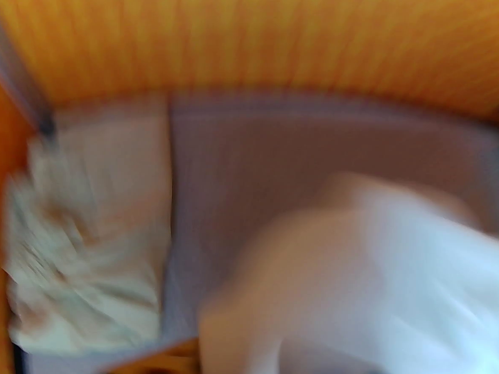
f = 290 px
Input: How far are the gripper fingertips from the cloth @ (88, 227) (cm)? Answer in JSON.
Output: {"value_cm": 26.6}
